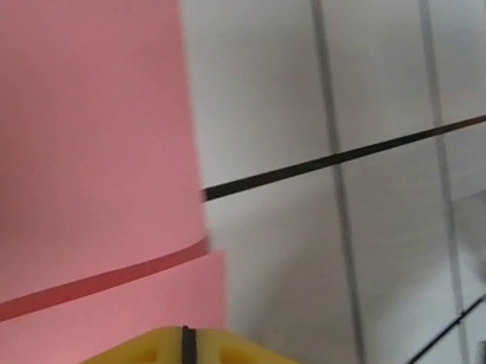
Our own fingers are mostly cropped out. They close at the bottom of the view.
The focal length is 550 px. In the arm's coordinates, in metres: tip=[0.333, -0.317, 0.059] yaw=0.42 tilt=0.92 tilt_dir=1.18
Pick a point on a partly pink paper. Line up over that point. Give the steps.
Partly pink paper: pixel (0, 56)
Spot straight below the gripper: (45, 319)
Offset right in the image ≈ -0.014 m
Offset up in the image ≈ 0.061 m
Image right, in the arm's axes = (cos(yaw), sin(yaw)) = (cos(0.42), sin(0.42)) = (0.913, 0.408)
Image up, in the arm's axes = (-sin(yaw), cos(yaw)) = (-0.408, 0.913)
Move = offset right × image right + offset up × image up = -0.014 × (0.913, 0.408) + 0.061 × (-0.408, 0.913) = (-0.038, 0.050) m
Target = tip + move = (0.333, -0.317) + (-0.038, 0.050) = (0.295, -0.267) m
Length of the move = √((-0.038)² + 0.050²) = 0.063 m
Lined up before moving (within 0.02 m)? 0.063 ≥ 0.02, so no
